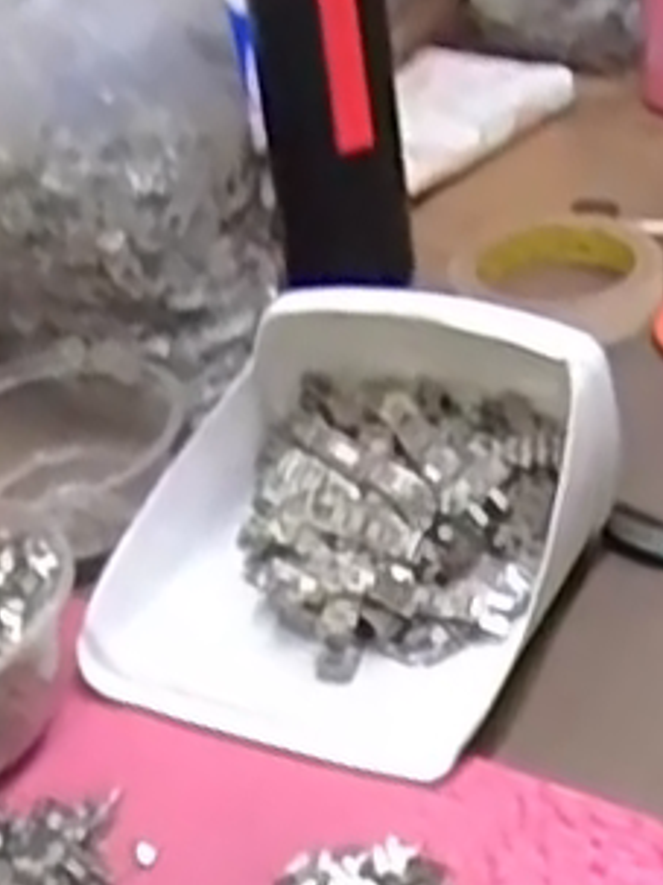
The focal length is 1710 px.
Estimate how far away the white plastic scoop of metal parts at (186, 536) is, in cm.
60.7
